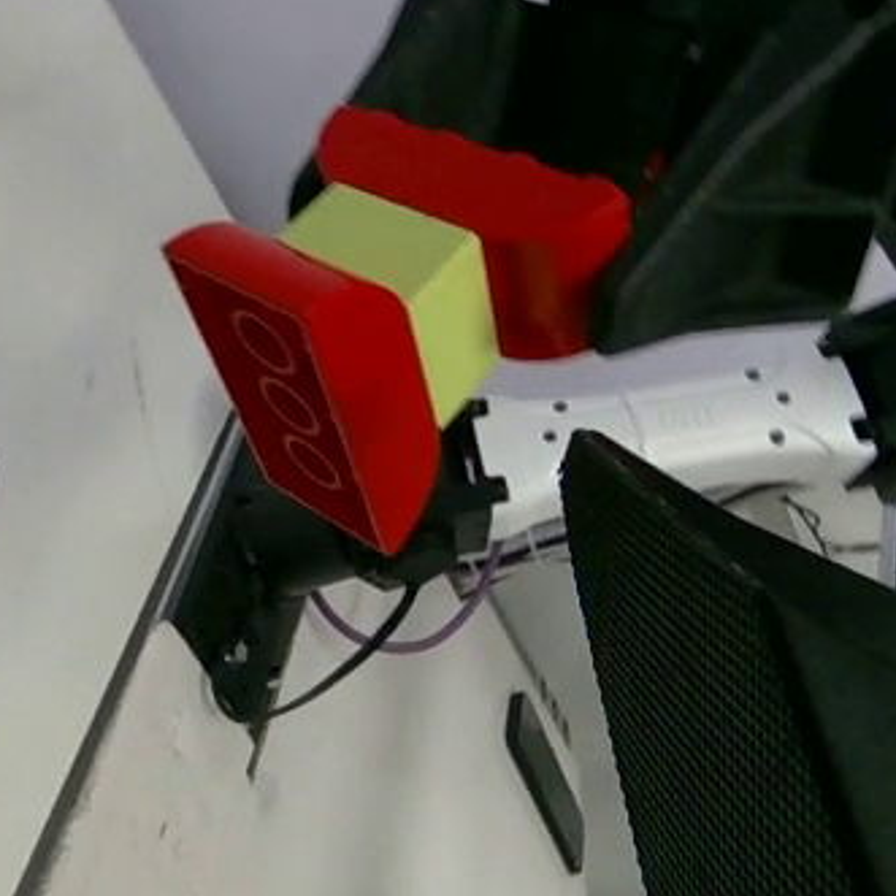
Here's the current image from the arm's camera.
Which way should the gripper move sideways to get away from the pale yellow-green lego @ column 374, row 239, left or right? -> Left
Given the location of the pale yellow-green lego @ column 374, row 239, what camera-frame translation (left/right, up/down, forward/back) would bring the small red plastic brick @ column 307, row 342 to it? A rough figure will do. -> 11 mm right / 17 mm up / 23 mm forward
